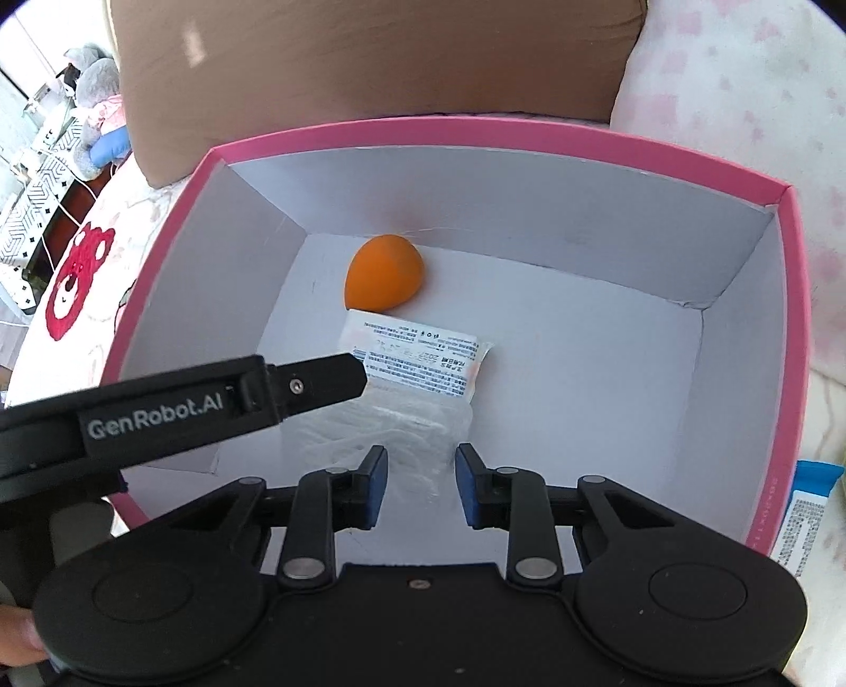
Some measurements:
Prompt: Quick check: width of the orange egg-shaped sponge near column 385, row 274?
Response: around 4.2 cm

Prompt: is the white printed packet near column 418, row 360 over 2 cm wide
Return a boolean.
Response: true

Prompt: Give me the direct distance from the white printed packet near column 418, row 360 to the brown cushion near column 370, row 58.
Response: around 20.0 cm

